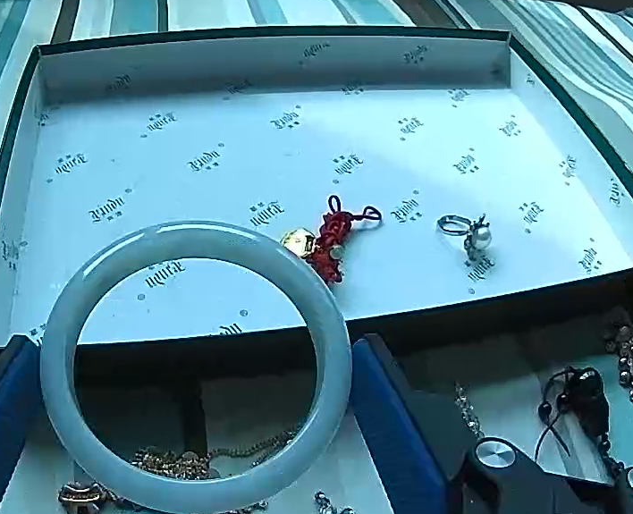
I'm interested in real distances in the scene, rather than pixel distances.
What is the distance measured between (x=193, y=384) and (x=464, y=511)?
0.149 meters

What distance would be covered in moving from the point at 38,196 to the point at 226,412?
149mm

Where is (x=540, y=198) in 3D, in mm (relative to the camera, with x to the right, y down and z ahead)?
(134, -31, 306)

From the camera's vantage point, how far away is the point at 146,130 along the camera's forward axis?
11.67 inches

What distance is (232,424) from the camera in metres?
0.200

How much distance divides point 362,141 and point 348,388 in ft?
0.719

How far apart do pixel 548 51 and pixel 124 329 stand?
0.467 meters

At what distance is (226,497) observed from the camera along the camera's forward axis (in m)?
0.105

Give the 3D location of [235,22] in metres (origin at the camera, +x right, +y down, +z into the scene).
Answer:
(-0.058, -0.181, 0.396)

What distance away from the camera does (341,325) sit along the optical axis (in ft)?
0.407

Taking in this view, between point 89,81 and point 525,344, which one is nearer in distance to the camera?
point 525,344

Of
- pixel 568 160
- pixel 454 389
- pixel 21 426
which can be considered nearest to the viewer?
pixel 21 426

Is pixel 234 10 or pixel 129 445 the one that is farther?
pixel 234 10

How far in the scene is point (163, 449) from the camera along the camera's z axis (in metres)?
0.189

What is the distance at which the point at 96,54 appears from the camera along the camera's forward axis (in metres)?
0.298

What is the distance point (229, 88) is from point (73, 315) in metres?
0.247

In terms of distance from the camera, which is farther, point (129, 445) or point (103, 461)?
point (129, 445)

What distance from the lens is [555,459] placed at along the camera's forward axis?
0.682 ft

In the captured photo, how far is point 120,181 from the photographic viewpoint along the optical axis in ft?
0.881

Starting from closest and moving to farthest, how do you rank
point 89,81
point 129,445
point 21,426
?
1. point 21,426
2. point 129,445
3. point 89,81

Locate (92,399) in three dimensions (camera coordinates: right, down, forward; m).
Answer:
(-0.084, 0.056, 0.195)

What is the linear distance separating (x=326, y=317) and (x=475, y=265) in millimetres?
162

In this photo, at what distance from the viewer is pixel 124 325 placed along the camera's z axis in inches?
8.55
